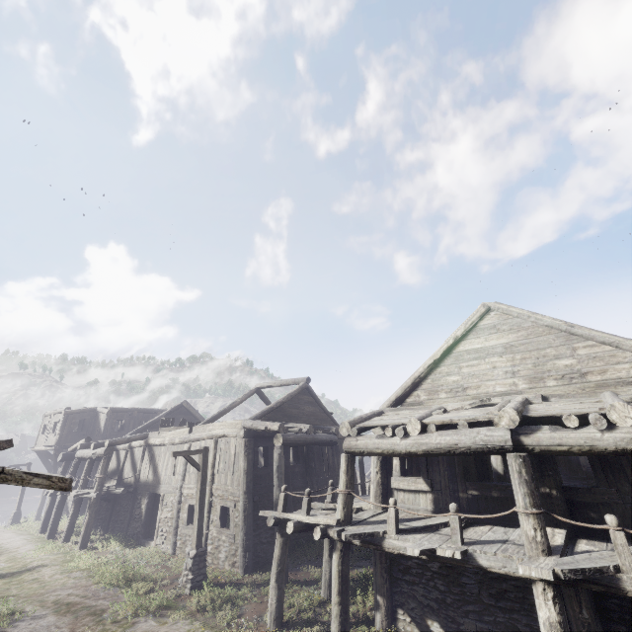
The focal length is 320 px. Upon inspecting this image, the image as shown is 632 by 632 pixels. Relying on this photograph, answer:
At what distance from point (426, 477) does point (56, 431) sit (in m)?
30.1

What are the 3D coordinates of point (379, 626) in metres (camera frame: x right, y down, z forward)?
(1.80, 8.76, 8.91)

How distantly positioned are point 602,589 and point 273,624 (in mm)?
8166

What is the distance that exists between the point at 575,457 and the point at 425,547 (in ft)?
56.8

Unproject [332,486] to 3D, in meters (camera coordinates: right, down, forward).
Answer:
(0.61, 6.36, 11.79)

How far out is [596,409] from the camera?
6.47 metres

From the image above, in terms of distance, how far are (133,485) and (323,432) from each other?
1260cm

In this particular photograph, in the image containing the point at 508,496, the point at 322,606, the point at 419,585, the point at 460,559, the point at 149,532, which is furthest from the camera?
the point at 149,532

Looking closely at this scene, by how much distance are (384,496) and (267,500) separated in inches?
280

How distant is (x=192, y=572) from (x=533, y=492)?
38.4 ft

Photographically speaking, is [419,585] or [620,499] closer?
[620,499]

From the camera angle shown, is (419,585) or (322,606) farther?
(322,606)

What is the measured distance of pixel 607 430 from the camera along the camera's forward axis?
5.97 m

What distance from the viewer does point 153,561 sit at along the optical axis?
14219 millimetres

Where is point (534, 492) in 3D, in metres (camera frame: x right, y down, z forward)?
(4.33, 3.49, 6.26)

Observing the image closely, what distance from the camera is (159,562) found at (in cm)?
1404

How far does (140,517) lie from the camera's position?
58.5 ft

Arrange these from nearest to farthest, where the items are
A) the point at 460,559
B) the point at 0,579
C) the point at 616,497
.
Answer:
the point at 460,559 < the point at 616,497 < the point at 0,579

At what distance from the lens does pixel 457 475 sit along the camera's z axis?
915 cm

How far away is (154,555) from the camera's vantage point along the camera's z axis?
15203 millimetres

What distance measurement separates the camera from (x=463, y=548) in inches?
257

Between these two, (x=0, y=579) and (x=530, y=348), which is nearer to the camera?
(x=530, y=348)

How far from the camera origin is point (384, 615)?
8938mm
